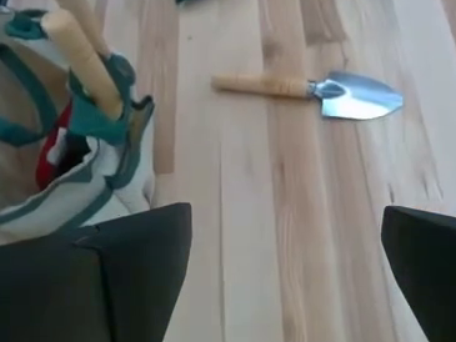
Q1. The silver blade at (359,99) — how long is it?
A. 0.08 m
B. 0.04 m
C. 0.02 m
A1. A

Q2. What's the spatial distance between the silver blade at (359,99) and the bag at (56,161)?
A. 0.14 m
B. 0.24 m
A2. B

